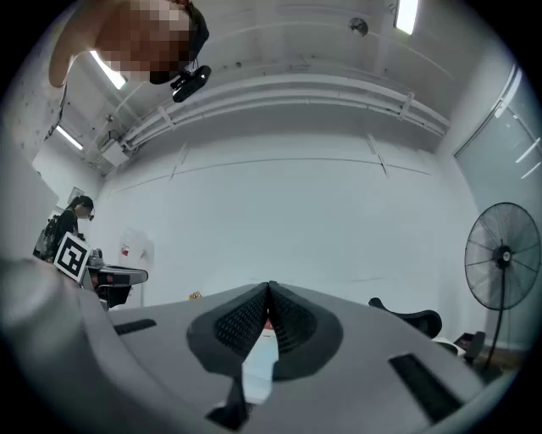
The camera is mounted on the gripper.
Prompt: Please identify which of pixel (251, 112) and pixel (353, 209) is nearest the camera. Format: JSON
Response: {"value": "pixel (353, 209)"}

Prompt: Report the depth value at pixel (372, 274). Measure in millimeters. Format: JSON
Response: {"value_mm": 721}

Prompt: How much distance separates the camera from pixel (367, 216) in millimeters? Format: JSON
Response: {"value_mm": 865}

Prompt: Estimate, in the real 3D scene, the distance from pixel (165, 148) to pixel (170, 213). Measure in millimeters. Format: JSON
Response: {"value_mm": 1405}

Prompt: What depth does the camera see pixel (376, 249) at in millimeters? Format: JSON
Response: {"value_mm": 772}

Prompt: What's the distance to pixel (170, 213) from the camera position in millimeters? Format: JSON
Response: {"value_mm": 1128}

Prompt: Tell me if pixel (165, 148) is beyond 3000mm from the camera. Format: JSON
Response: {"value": false}

